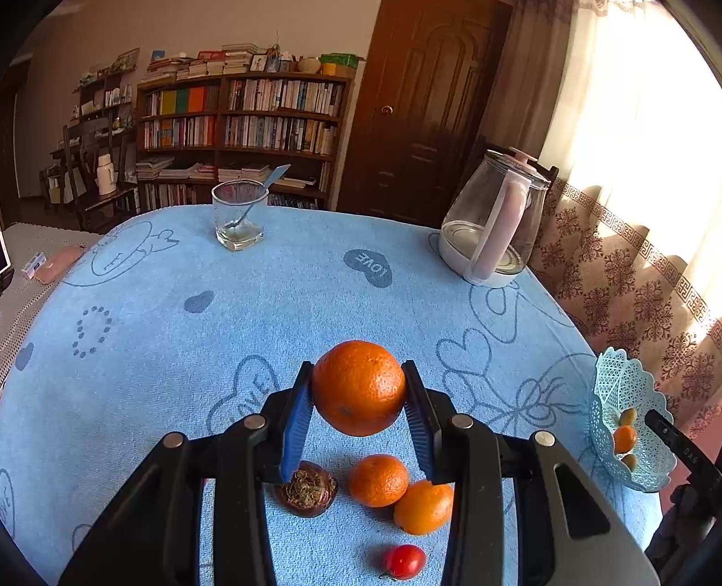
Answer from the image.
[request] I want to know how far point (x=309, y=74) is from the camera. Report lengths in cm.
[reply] Roughly 125.9 centimetres.
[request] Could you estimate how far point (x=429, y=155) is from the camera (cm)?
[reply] Roughly 173.9 centimetres.
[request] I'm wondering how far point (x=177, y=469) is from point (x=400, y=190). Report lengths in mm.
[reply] Roughly 2036 millimetres.
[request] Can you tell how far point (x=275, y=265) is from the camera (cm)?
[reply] Roughly 33.0 centimetres.
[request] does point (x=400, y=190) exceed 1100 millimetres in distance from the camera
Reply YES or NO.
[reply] YES.
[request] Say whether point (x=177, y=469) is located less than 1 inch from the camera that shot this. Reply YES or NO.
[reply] NO.
